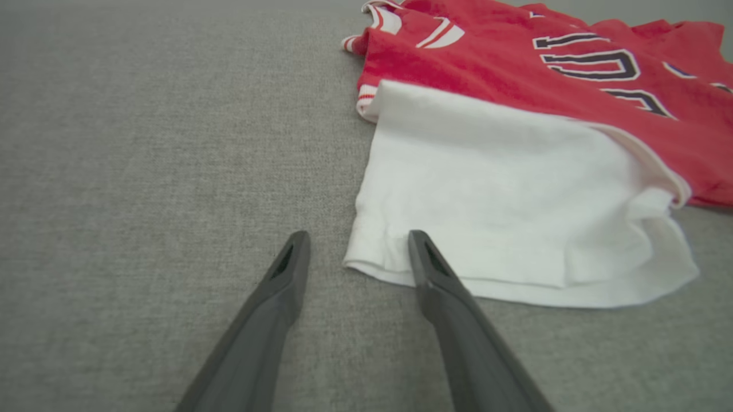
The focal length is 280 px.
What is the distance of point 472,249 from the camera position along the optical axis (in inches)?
4.17

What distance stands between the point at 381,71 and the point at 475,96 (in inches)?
2.03

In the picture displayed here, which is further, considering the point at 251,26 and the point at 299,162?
the point at 251,26

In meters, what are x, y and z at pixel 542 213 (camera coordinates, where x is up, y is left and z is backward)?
(0.003, -0.074, -0.117)

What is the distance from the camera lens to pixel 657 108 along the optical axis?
0.173 m

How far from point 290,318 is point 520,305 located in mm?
79

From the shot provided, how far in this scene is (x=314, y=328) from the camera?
0.272 ft

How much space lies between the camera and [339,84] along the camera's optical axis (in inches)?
5.70

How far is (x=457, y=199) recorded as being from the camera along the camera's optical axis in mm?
117

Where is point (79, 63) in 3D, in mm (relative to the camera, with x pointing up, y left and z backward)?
(82, 149, -136)

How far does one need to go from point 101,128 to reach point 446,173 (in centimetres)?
14.8

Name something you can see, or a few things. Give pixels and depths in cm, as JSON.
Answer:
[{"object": "white sleeve", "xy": [504, 194], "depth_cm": 12.0}]

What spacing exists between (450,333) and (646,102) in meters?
0.222

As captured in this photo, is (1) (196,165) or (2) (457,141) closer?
(1) (196,165)

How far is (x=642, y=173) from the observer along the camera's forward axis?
0.405 feet

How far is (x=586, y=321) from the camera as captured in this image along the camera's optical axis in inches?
3.93

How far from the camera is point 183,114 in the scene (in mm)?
119

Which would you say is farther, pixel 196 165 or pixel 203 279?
pixel 196 165
